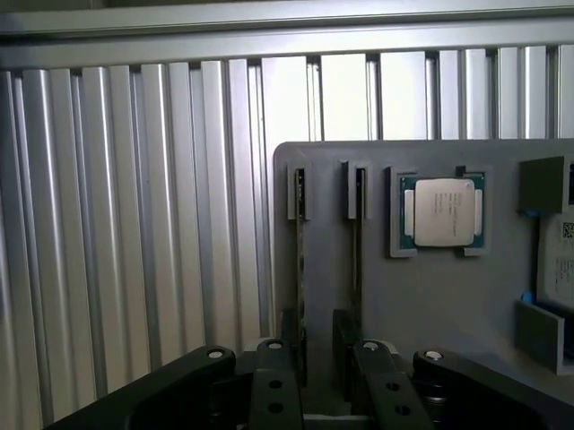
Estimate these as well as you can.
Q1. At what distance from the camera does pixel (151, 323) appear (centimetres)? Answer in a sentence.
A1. From the viewpoint of this photo, pixel (151, 323) is 24.4 centimetres away.

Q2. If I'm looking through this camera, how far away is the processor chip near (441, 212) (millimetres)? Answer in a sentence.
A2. Looking through the camera, the processor chip near (441, 212) is about 218 millimetres away.

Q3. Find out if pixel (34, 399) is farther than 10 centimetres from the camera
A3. yes

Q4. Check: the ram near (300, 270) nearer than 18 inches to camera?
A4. yes

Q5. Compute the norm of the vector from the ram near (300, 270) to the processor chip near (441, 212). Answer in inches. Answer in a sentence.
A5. The straight-line distance between the ram near (300, 270) and the processor chip near (441, 212) is 3.7 inches.

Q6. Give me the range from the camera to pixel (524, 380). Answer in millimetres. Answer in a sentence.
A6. Seen from the camera, pixel (524, 380) lies at a depth of 238 millimetres.

